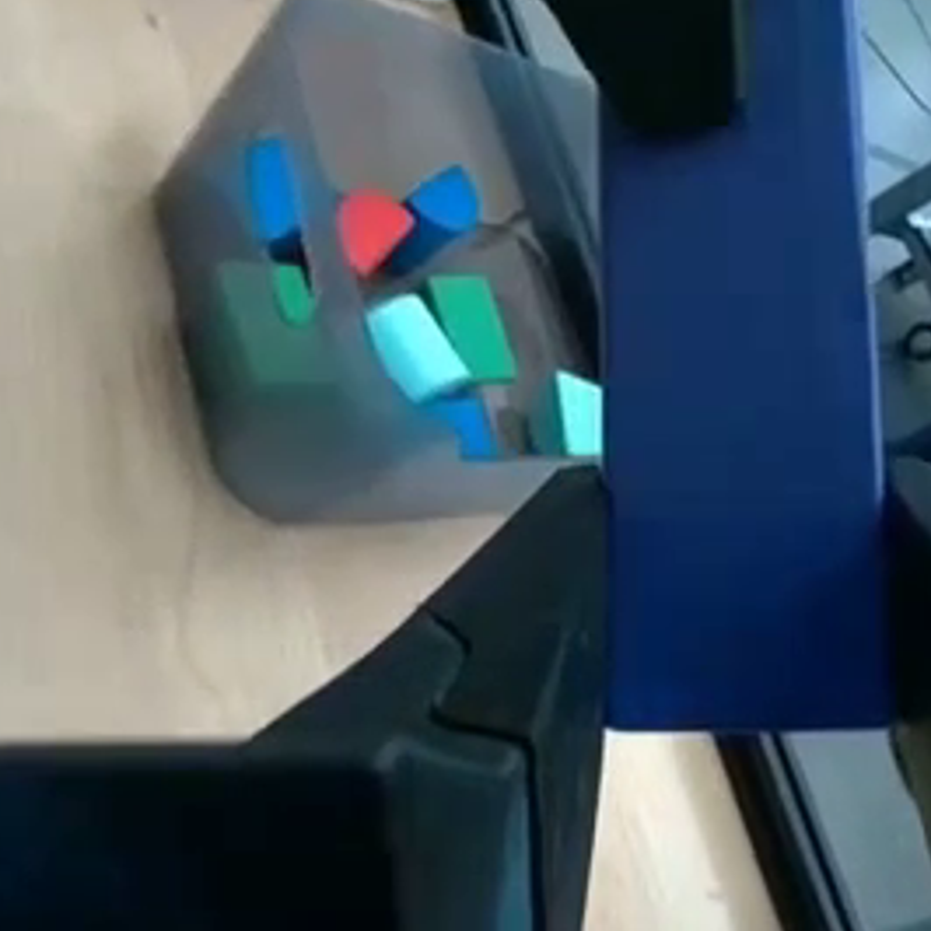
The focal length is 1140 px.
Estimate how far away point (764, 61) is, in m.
0.108
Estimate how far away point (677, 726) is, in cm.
9.5
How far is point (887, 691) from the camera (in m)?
0.090
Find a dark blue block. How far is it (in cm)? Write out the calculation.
Pixel: (743, 400)
Edges: (606, 318), (869, 310)
Size in pixels = √((869 - 606)² + (318 - 310)²) = 263 px
Actual size ≈ 2.3 cm
Distance = focal length · actual size / size in pixels = 1140 · 2.3 / 263 = 10.0 cm
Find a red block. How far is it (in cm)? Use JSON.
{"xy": [372, 215], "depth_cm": 36.6}
